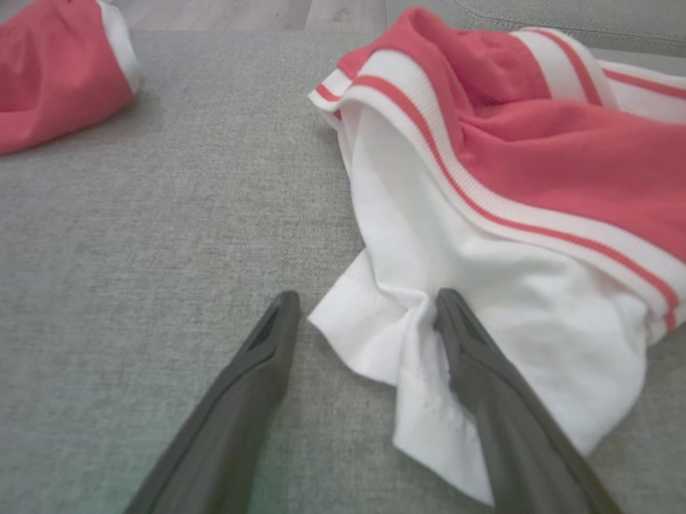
What is the direct line distance between the point at <126, 153> and the point at <13, 102>? I need it in mm.
60
what's the real distance the point at <81, 68> to the point at <421, 185>
I need it in mm.
141
If you measured straight from the point at <2, 253> to the point at <256, 173> with a ruler, what would you get? I need it in mm.
86
The point at <126, 153> — depth? I need it in mm.
145
Distance of the point at <2, 253> from camera < 300 mm? Write 1 for yes and 0 for no.
1
How far away from the viewer does the point at <421, 185> sit? I need it in mm.
99
Which of these is closer to the viewer: the point at <13, 102> or the point at <314, 217>?
point at <314, 217>
From where this photo was taken, how far away is the point at <81, 68>? I need it in mm.
141
